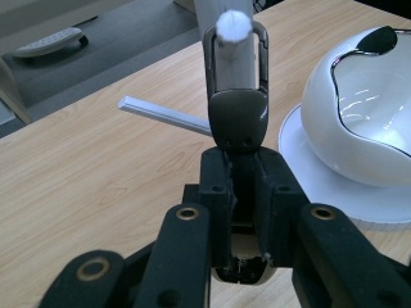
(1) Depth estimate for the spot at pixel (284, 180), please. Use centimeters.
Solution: 8.5 centimeters
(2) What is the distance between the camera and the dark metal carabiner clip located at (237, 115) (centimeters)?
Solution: 11.0 centimeters
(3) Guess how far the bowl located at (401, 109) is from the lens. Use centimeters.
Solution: 25.6 centimeters
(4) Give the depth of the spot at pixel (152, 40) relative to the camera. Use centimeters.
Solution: 166.8 centimeters
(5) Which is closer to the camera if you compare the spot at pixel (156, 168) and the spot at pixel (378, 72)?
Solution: the spot at pixel (378, 72)
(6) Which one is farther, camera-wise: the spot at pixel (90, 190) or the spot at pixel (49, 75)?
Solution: the spot at pixel (49, 75)
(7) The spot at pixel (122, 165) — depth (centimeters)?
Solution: 32.1 centimeters
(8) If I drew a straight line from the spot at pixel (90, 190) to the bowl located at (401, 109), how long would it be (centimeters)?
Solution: 32.4 centimeters
